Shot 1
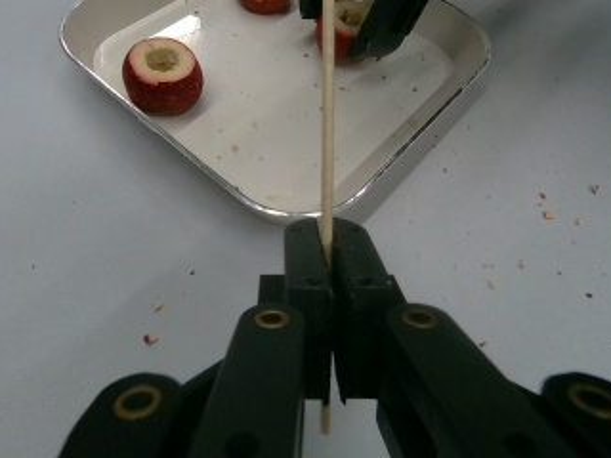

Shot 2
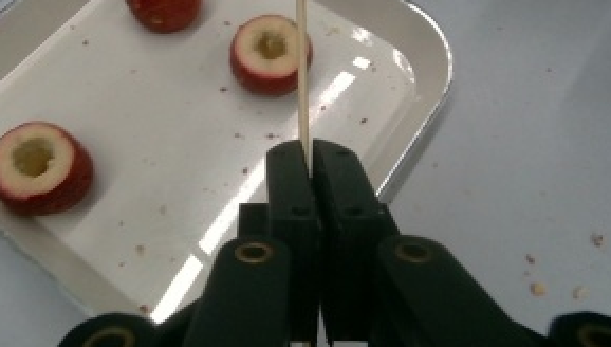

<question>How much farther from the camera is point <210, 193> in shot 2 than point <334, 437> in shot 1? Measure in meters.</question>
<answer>0.038 m</answer>
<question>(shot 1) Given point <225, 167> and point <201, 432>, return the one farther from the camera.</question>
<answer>point <225, 167></answer>
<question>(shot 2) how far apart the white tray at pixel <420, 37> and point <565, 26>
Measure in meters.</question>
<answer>0.070 m</answer>
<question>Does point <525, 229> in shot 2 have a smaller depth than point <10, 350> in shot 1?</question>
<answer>no</answer>
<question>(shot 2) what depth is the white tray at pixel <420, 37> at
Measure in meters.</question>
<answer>0.175 m</answer>
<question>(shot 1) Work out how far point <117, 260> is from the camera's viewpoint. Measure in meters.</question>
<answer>0.140 m</answer>
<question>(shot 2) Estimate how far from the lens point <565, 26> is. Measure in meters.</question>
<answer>0.199 m</answer>
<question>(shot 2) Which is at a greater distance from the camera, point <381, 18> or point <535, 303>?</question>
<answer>point <381, 18></answer>
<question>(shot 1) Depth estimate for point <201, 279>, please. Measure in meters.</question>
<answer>0.141 m</answer>
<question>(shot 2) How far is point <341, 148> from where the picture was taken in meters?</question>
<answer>0.098 m</answer>
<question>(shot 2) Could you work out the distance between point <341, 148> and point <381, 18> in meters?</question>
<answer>0.103 m</answer>
